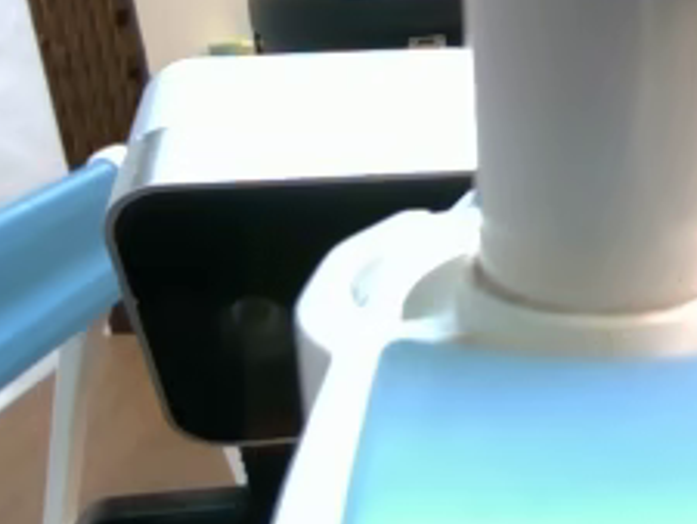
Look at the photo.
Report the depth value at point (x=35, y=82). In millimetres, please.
It's about 1057 millimetres away.

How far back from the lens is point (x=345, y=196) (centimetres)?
About 11.3 centimetres from the camera.

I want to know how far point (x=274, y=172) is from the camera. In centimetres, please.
I'd say 11.3 centimetres.

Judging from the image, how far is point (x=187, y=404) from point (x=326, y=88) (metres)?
Estimated: 0.047 metres.

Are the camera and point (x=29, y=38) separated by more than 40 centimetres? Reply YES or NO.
YES

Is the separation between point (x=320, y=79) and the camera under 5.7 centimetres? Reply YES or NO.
NO

